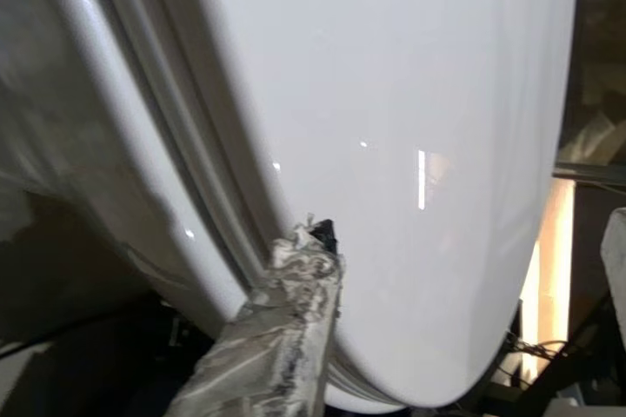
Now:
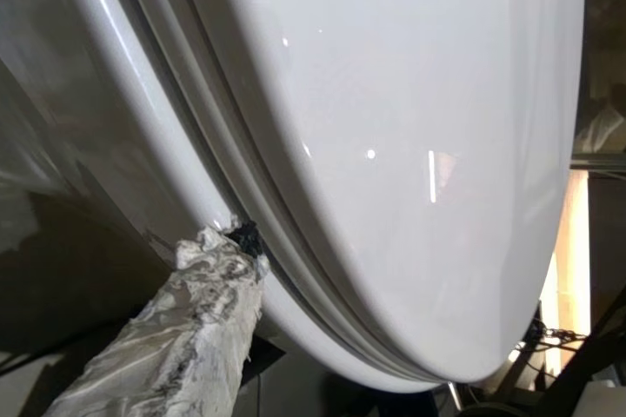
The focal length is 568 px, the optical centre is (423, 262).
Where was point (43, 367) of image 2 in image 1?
[32, 355]
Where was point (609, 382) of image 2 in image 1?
[573, 401]
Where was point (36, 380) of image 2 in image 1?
[25, 367]
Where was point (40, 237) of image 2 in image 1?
[33, 230]
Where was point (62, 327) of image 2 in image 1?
[51, 317]
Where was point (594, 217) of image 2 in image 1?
[578, 225]
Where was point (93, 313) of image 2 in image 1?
[82, 305]
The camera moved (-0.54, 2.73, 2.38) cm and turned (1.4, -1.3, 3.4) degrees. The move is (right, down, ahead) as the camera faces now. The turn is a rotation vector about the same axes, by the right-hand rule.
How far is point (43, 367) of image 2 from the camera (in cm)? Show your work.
Same point in image 1: (32, 355)
Lens distortion: small
With the camera's turn undone = (32, 355) rotated by (-1.4, 1.3, -3.4) degrees = (55, 390)
Shift in y = 390 − 367 = 23 px
Pixels from centre = 390 − 262 = 128 px
Depth = (focal length × move down − pixels from centre × move ahead) ÷ shift = (568 × 2.73 − 128 × 2.38) ÷ 23 = (1550.64 − 304.64) ÷ 23 = 1246 ÷ 23 = 54.2 cm
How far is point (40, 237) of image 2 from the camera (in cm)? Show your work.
Same point in image 1: (33, 230)
Lens distortion: small
With the camera's turn undone = (33, 230) rotated by (-1.4, 1.3, -3.4) degrees = (51, 267)
Shift in y = 267 − 237 = 30 px
Pixels from centre = 267 − 262 = 5 px
Depth = (focal length × move down − pixels from centre × move ahead) ÷ shift = (568 × 2.73 − 5 × 2.38) ÷ 30 = (1550.64 − 11.9) ÷ 30 = 1538.74 ÷ 30 = 51.3 cm
